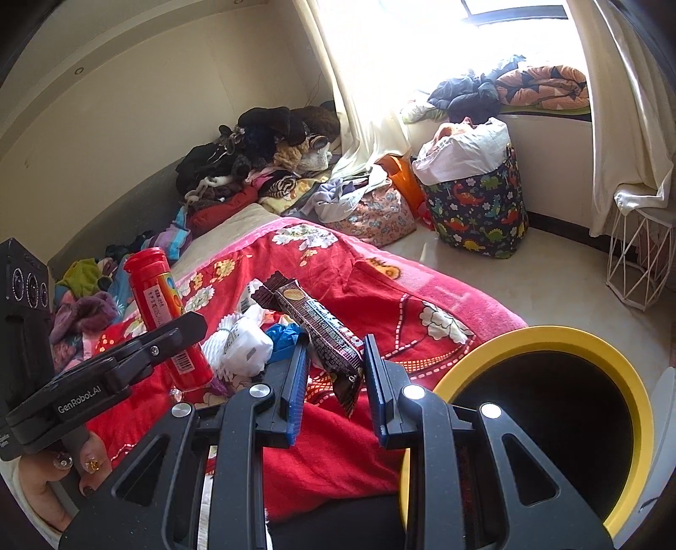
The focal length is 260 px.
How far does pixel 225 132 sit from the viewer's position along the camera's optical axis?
1.894 meters

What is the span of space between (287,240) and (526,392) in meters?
0.646

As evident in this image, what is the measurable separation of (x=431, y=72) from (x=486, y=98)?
0.746 meters

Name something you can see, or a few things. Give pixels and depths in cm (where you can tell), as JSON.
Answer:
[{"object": "dark brown snack wrapper", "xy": [315, 330], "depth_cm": 11.4}, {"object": "dinosaur-print laundry bag", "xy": [478, 207], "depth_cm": 98.1}, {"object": "yellow-rimmed black bin", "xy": [549, 406]}, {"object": "white wire stand", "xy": [638, 258]}]

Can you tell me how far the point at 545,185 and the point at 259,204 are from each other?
5.952 feet

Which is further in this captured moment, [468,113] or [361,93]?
[361,93]

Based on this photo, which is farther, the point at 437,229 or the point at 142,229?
the point at 142,229

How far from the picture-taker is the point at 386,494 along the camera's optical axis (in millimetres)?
196

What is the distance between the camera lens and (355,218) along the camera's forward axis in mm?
1441

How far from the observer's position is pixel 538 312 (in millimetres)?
781

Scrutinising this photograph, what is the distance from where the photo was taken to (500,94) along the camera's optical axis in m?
0.864

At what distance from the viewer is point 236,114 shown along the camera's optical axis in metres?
2.034

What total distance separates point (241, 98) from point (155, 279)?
2.717m

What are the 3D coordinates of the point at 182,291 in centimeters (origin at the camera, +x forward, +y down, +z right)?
(65.2, 3.9, -44.1)

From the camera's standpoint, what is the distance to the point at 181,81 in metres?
1.645

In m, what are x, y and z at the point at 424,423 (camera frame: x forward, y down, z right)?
(0.064, 0.042, 0.026)

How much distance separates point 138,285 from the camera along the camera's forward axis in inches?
4.94

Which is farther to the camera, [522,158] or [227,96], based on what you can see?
[227,96]
